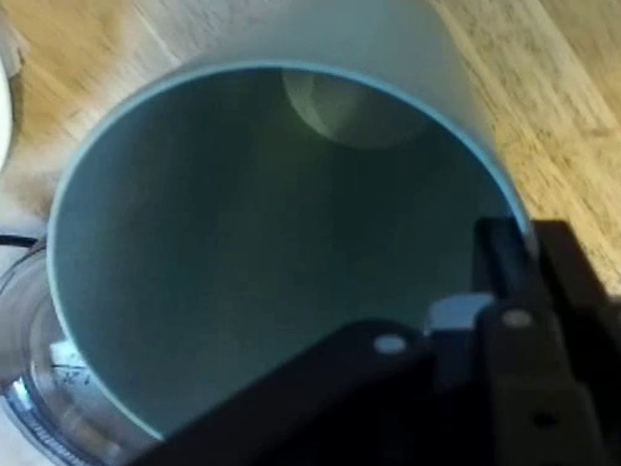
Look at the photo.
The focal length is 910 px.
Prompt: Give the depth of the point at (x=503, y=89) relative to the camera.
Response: 33.8 cm

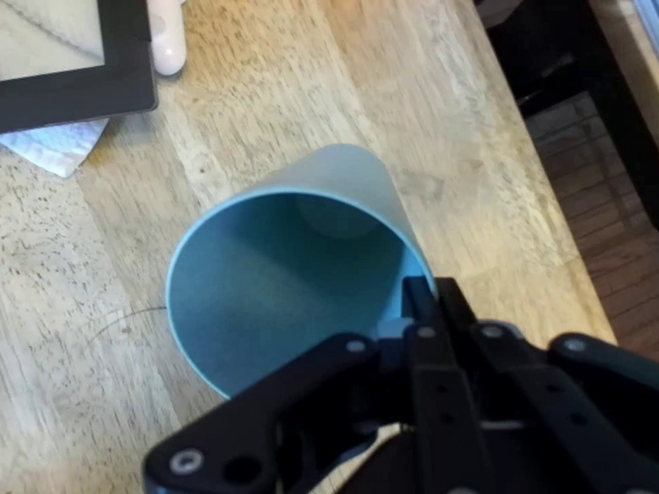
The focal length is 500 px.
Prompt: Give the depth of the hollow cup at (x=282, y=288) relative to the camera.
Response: 23.4 cm

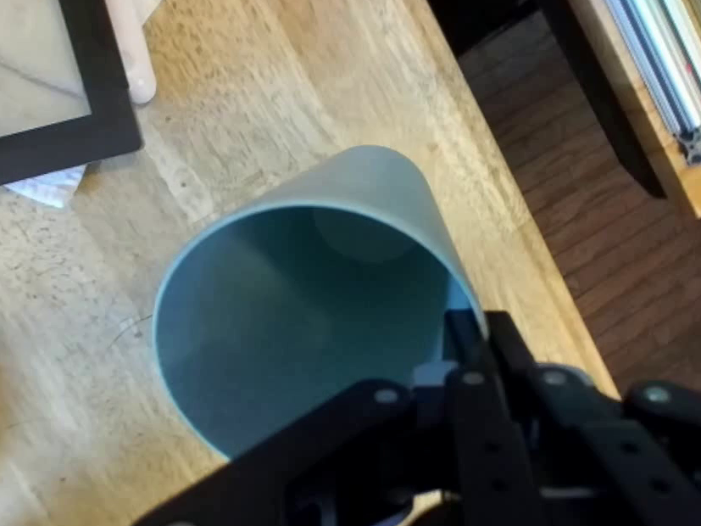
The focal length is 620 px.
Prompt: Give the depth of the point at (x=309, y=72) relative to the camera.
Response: 46.2 cm

